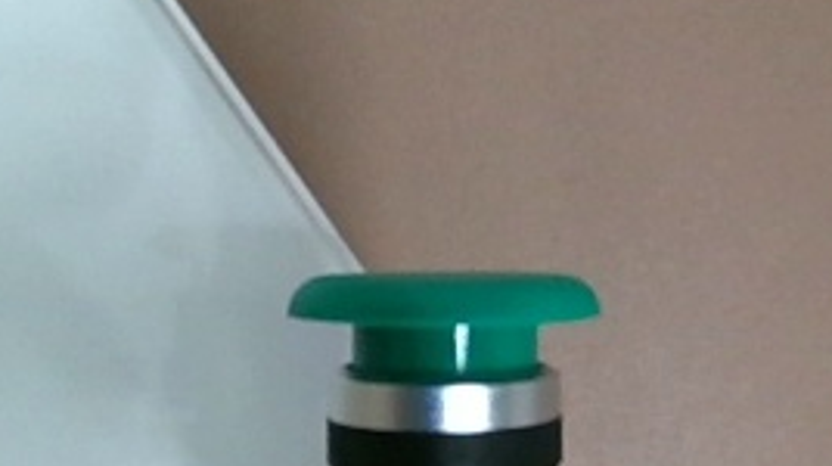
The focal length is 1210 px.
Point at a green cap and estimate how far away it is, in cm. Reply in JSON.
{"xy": [423, 327], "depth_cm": 14.2}
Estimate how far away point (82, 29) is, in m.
0.23
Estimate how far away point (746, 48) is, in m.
0.33
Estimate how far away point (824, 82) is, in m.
0.33
